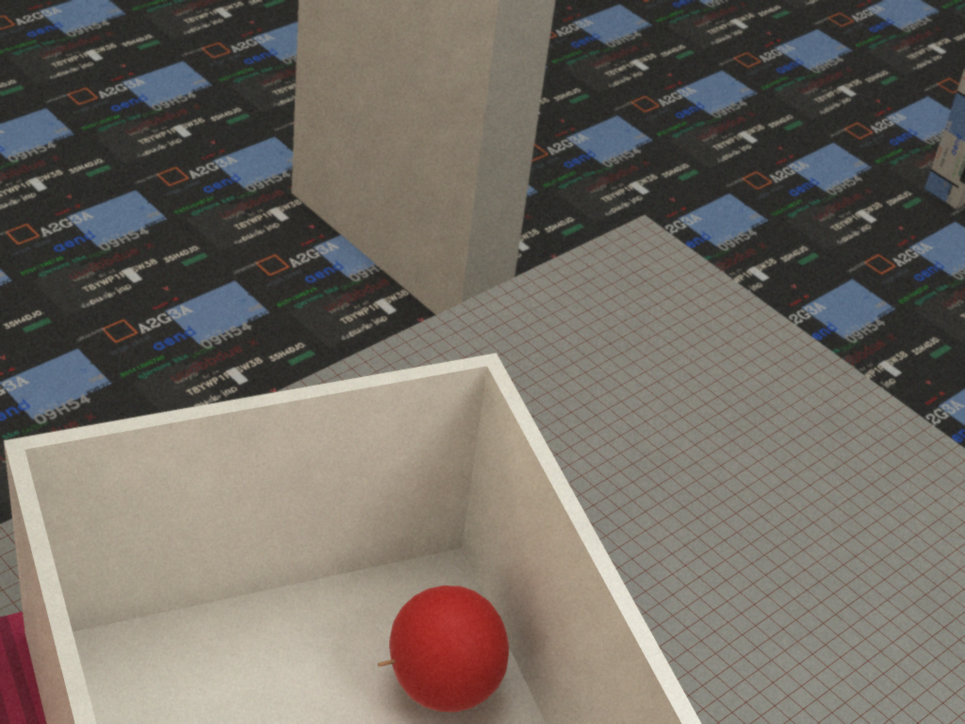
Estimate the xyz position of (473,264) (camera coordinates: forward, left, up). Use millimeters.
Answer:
(2645, 13, 146)

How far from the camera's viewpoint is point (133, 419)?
1020 millimetres

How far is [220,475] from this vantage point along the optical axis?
1.065 meters

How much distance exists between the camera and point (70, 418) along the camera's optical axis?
2.507m

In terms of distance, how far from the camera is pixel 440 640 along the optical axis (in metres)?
1.046

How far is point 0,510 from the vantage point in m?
2.365

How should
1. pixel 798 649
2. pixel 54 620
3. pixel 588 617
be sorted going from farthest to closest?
pixel 798 649 > pixel 588 617 > pixel 54 620

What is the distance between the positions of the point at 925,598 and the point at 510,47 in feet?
4.460

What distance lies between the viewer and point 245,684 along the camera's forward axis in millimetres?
1094

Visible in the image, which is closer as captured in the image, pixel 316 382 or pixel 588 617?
pixel 588 617

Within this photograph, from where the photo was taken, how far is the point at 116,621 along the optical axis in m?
1.119

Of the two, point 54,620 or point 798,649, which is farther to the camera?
point 798,649

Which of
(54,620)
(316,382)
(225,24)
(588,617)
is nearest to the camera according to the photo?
(54,620)

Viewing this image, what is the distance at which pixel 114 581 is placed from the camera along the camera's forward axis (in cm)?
109.3

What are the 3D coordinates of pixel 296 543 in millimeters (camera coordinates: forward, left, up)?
(1132, 119, -116)

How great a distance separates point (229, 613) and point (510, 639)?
18.1 centimetres

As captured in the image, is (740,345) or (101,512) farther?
(740,345)

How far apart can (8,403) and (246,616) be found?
4.865 ft

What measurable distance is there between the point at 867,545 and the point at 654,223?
1.235 ft

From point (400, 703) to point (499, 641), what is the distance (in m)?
0.083

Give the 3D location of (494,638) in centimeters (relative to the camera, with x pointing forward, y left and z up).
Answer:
(105.8, -0.7, -16.6)

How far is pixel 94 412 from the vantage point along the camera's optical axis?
2.521 meters

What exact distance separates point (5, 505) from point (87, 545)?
54.03 inches
